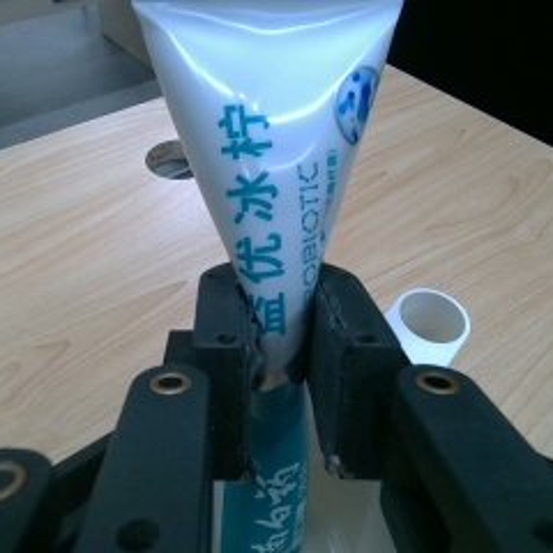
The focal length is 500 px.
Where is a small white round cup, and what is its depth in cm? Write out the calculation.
Pixel: (429, 319)
Edge pixels: (400, 297), (455, 353)
Size in the image = √((455 - 400)² + (353 - 297)²) = 78 px
Actual size ≈ 2.4 cm
Distance from the camera = focal length × actual size / size in the image = 500 × 2.4 / 78 = 15.4 cm
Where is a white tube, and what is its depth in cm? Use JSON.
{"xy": [268, 63], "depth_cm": 7.2}
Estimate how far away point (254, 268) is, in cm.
8.6
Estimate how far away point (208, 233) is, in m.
0.316
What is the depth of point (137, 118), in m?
0.404
